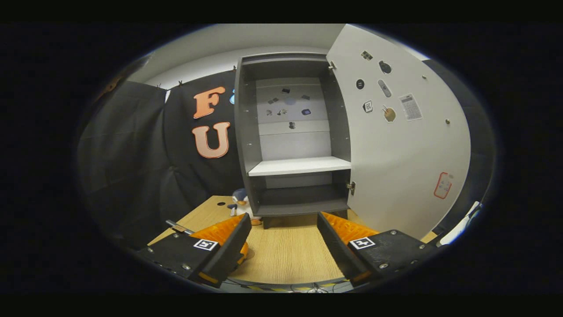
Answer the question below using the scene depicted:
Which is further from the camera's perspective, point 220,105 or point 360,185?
point 220,105

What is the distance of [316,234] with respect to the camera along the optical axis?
0.468 m

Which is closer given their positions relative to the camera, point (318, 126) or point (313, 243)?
point (313, 243)

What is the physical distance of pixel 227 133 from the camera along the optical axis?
0.946m

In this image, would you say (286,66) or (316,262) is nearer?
(316,262)

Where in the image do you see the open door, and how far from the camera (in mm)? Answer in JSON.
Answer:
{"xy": [396, 154], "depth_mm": 221}

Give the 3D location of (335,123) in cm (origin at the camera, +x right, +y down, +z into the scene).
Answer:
(25.3, -21.1, 61.2)

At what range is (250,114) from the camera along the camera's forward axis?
573 mm

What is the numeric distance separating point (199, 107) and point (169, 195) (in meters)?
0.804

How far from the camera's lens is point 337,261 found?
73mm

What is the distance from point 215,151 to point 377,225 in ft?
3.470

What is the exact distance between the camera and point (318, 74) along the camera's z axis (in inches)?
25.49

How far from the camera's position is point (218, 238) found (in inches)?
3.40

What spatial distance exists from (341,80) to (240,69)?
385mm

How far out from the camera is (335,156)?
0.685m

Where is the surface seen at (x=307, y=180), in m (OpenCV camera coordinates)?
(0.155, 0.129, 0.839)

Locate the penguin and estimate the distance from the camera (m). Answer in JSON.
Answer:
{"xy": [239, 200], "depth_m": 0.620}

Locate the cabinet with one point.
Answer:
[299, 165]

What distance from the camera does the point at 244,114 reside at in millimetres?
496

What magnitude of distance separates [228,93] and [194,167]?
0.708 metres
